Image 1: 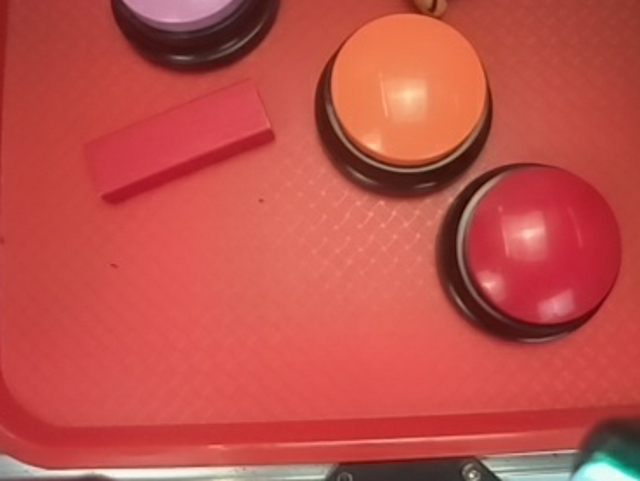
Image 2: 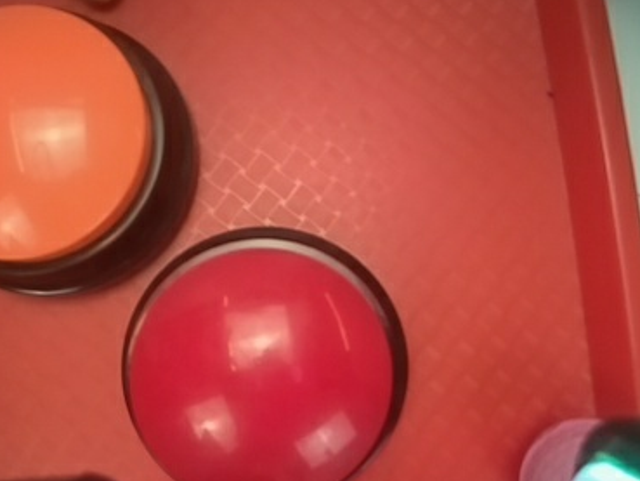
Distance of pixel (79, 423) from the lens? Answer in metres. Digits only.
0.186

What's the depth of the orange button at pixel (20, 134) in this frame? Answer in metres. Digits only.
0.164

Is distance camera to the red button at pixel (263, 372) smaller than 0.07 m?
no

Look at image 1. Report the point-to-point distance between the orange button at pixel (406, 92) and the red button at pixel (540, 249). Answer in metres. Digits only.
0.096

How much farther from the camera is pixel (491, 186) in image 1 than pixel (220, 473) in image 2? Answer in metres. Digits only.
0.118

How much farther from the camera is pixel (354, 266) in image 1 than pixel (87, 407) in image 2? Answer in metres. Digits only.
0.110

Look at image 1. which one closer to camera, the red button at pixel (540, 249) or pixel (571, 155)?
red button at pixel (540, 249)

